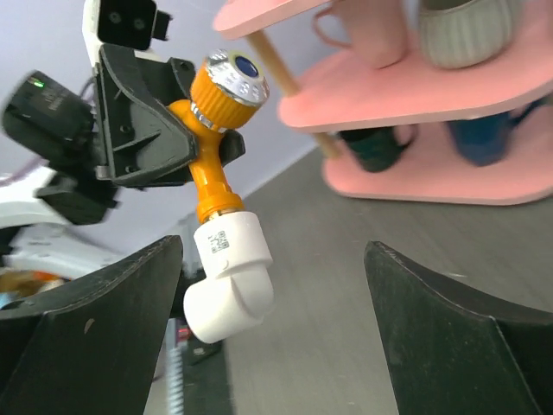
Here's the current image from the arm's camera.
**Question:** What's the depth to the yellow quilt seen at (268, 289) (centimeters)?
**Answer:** This image doesn't seem to have a yellow quilt in it.

